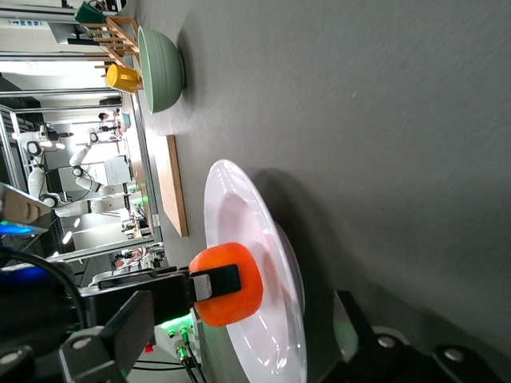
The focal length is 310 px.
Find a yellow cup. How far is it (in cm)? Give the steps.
Position in the image: (123, 79)
Edges: (121, 89), (126, 68)
Size in pixels = sqrt((126 - 121)**2 + (89 - 68)**2) = 22 px
True size ~ 6.4 cm
Distance = focal length * true size / size in pixels = 310 * 6.4 / 22 = 90.2 cm
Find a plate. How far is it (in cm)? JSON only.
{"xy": [267, 339], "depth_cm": 28.4}
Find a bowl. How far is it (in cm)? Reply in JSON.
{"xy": [160, 59], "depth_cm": 44.7}
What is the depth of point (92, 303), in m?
0.198
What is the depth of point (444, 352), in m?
0.097
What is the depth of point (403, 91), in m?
0.134
